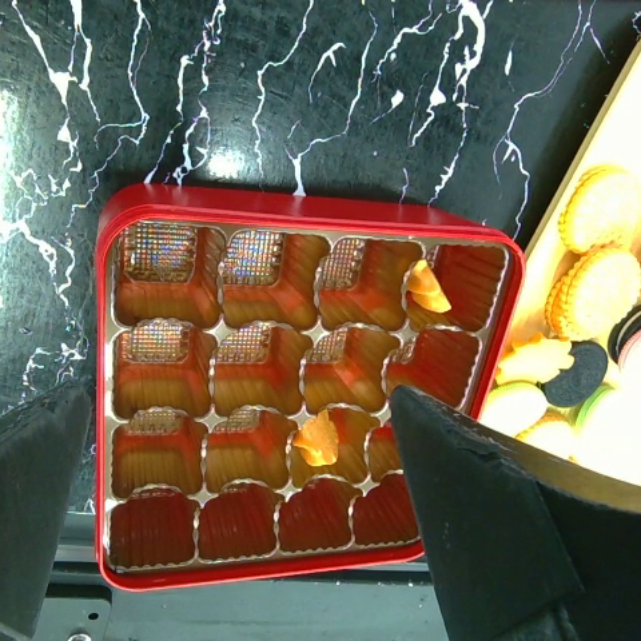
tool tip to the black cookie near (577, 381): 26.9 centimetres
